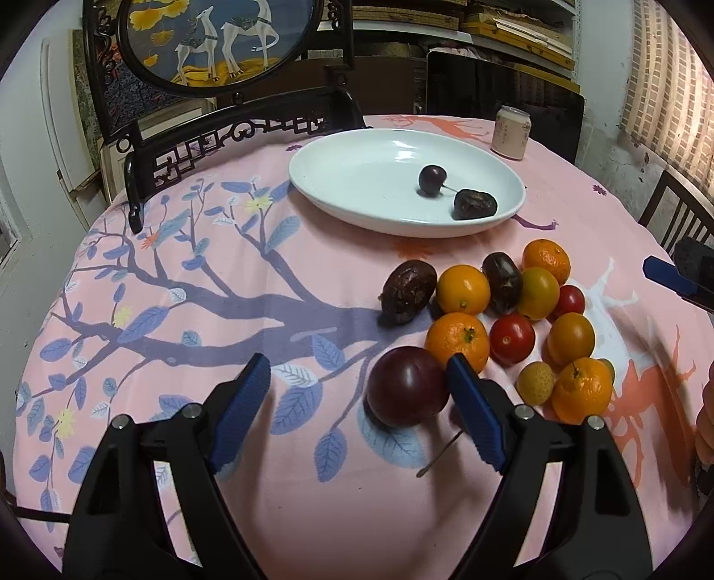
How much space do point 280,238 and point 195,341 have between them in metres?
0.110

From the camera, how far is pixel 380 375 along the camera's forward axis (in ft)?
0.379

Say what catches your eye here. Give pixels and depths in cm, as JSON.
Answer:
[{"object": "white plate", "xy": [357, 210], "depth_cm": 19.2}]

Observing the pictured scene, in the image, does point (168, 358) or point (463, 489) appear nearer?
point (463, 489)

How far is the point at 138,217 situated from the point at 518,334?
1.327 ft

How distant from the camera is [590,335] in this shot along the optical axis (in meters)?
0.125

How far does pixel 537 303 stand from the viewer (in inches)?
6.12

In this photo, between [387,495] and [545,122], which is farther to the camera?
[545,122]

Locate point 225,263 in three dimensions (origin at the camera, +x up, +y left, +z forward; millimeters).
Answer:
(17, 110, 211)

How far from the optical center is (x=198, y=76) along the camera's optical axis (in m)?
0.242

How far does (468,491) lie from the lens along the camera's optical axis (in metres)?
0.100

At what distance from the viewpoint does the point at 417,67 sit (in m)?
0.854

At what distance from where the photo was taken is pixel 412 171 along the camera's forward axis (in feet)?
1.029

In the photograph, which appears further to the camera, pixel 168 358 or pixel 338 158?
pixel 338 158

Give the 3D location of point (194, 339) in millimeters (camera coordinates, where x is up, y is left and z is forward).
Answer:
(-39, 111, 162)

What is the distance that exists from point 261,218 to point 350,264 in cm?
11.2

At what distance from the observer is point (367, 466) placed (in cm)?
11.3

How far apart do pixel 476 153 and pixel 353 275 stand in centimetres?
26.2
